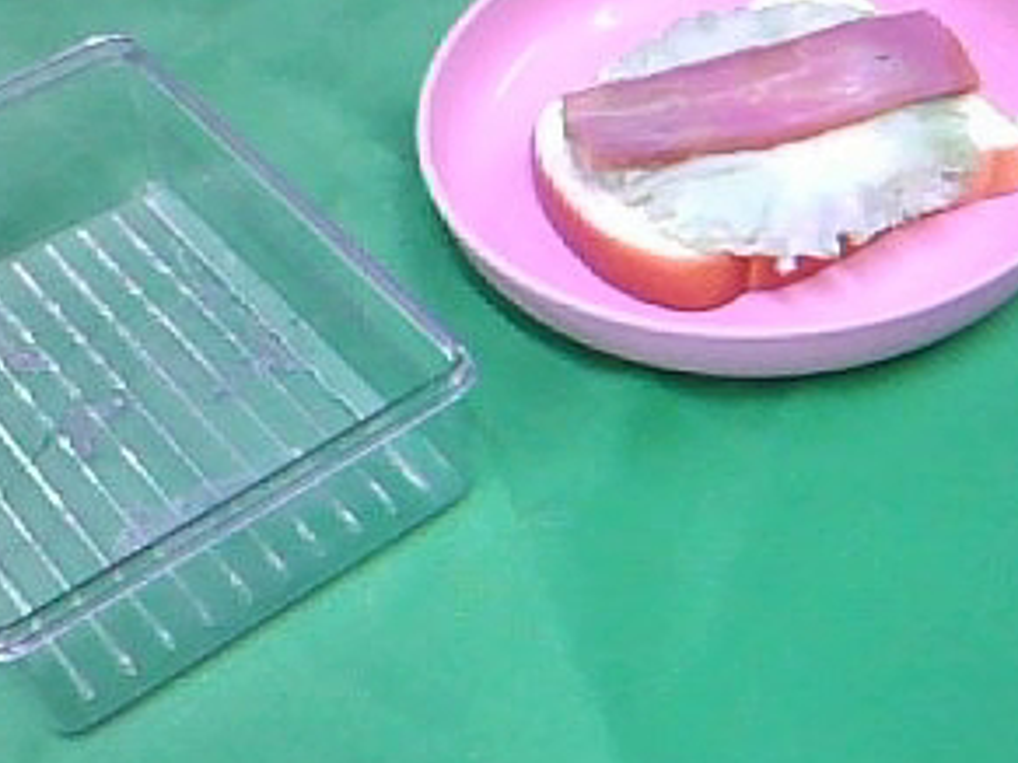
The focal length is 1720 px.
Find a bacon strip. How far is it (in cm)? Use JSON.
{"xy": [778, 92], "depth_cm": 52.3}
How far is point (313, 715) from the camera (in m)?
0.421
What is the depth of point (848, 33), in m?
0.538
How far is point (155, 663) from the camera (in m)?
0.422
